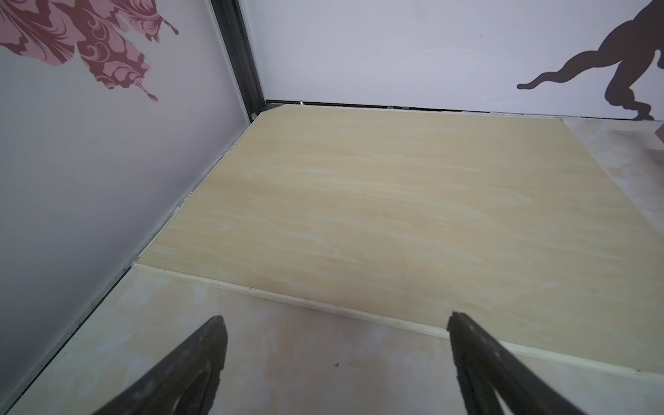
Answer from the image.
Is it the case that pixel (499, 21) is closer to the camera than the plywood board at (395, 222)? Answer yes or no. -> no
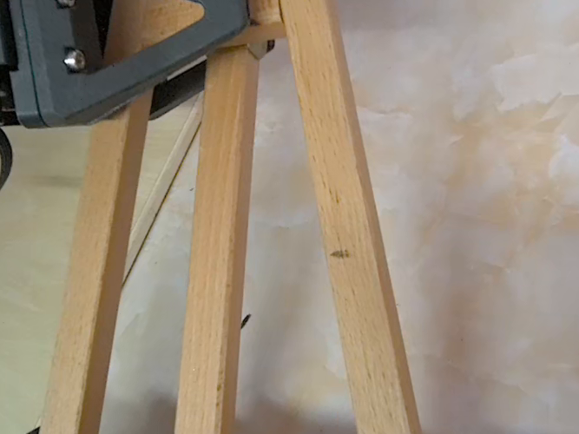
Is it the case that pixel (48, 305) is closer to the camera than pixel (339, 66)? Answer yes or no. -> no
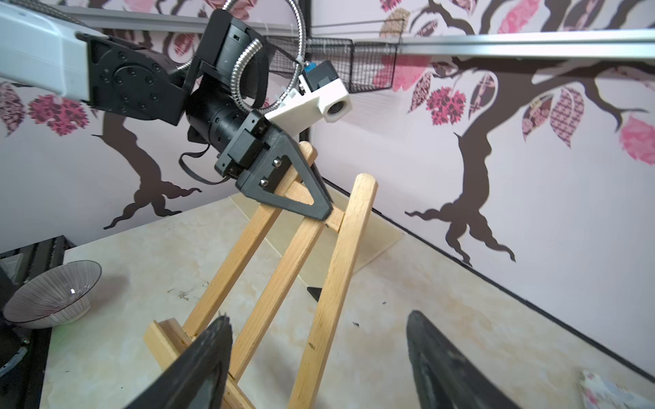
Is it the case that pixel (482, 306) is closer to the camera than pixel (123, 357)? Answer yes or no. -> no
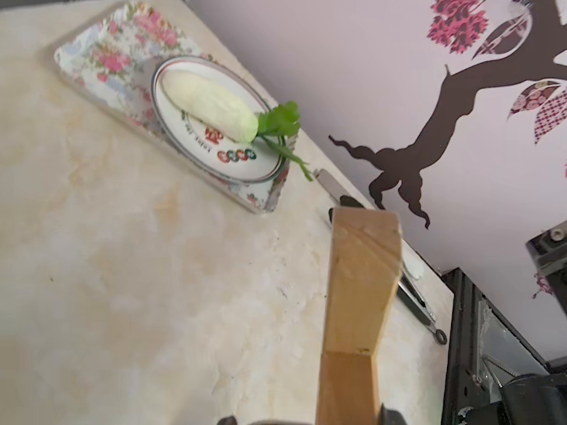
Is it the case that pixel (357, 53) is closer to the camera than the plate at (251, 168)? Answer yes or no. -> no
